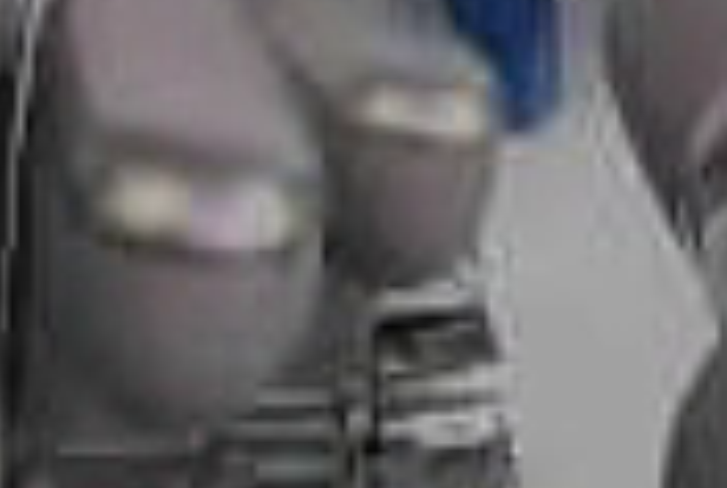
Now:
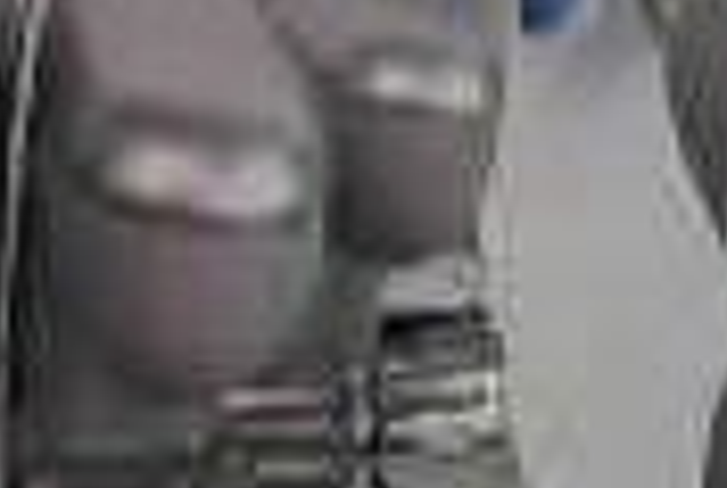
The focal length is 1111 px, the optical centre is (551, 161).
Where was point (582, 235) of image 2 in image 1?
[552, 263]
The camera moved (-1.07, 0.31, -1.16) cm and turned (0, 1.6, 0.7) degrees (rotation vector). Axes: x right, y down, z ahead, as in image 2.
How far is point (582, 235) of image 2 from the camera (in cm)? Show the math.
Match in image 1: (552, 263)
Lens distortion: too large to triangulate
Estimated depth: about 20.6 cm
